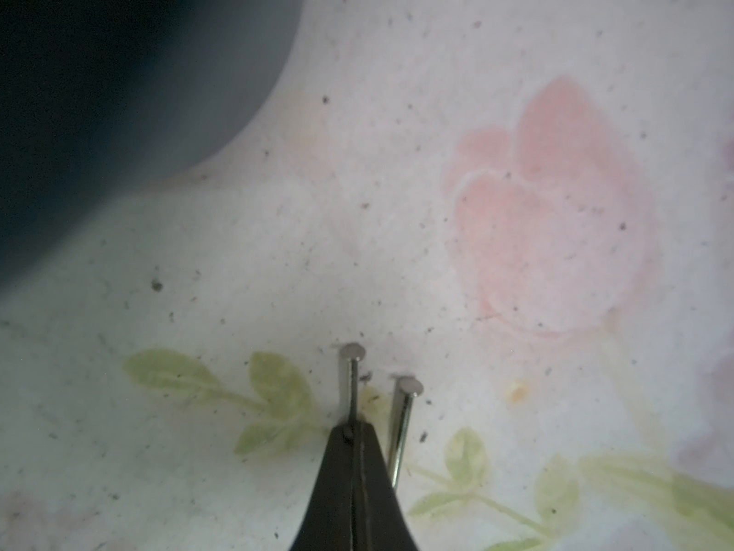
Input: From where this photo was taken, how far away is the thin grey nail at 353,382? It may not be in the frame, in which case answer "null".
Output: Judging by eye, the thin grey nail at 353,382 is 91 millimetres from the camera.
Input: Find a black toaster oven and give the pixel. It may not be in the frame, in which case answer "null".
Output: null
Input: Next, the distance between the spot at 641,196 and the spot at 180,264.
Output: Measured point to point, the spot at 641,196 and the spot at 180,264 are 123 millimetres apart.
